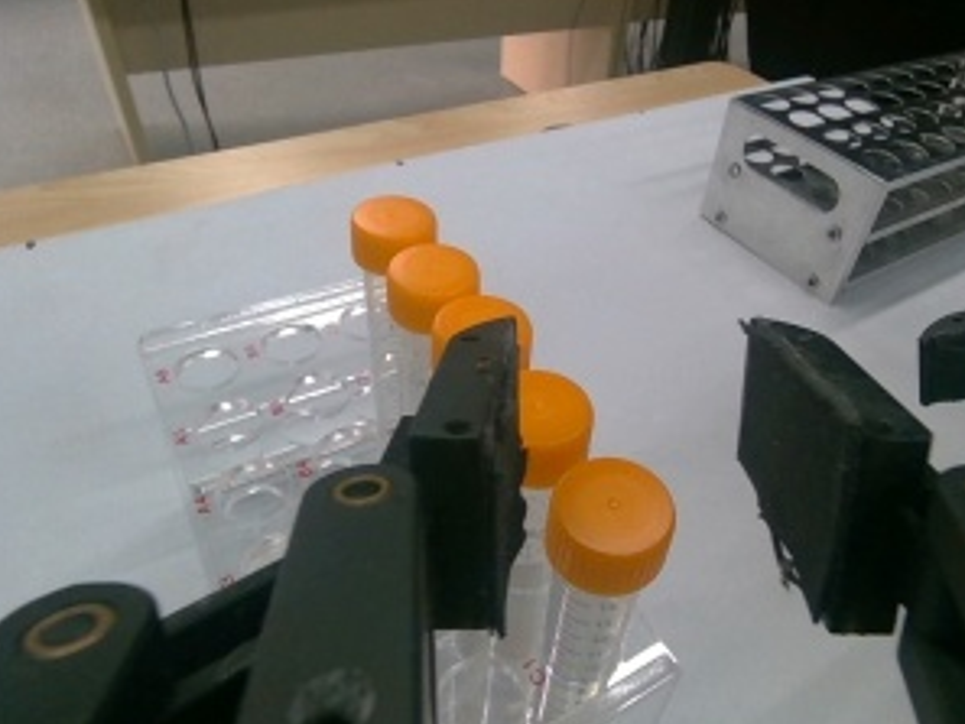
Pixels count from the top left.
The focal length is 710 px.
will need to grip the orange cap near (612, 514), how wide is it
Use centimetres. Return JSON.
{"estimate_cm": 1.9}

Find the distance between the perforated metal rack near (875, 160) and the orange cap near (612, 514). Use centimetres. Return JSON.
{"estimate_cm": 29.2}

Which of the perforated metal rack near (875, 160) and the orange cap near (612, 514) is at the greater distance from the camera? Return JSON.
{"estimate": "perforated metal rack"}

